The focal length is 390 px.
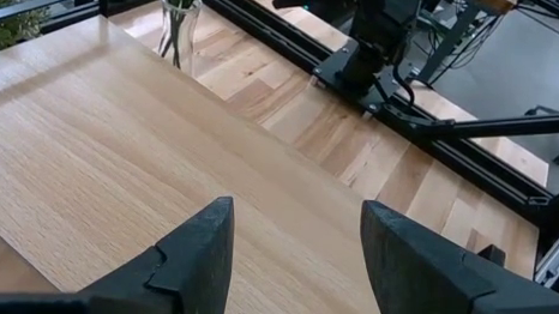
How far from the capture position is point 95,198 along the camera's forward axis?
0.831 ft

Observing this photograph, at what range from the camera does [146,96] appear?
325mm

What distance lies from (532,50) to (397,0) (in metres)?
3.456

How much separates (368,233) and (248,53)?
1.975 ft

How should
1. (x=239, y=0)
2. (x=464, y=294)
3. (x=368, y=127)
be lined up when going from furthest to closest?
(x=239, y=0), (x=368, y=127), (x=464, y=294)

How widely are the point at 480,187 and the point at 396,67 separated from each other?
0.239 metres

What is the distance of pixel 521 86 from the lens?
2.833 m

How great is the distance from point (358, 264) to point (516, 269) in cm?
37.3

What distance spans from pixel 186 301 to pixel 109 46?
345 mm

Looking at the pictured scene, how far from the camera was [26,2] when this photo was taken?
0.307 meters

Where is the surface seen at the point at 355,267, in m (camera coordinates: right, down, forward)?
(0.054, 0.080, 0.281)

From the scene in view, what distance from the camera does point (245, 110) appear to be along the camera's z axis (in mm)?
568

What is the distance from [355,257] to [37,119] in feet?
0.833

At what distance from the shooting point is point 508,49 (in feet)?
10.485

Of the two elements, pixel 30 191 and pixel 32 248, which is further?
pixel 30 191

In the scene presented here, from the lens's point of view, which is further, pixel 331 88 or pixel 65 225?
pixel 331 88

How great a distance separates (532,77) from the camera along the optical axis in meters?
2.990

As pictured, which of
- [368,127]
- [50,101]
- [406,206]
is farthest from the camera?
[368,127]

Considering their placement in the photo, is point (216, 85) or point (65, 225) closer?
point (65, 225)

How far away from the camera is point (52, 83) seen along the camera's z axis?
0.302 metres

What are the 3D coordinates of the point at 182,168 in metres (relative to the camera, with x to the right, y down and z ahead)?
(-0.073, 0.008, 0.291)

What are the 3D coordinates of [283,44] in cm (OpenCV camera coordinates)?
(0.7, -20.0, 69.2)

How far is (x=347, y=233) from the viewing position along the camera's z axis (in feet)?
0.980
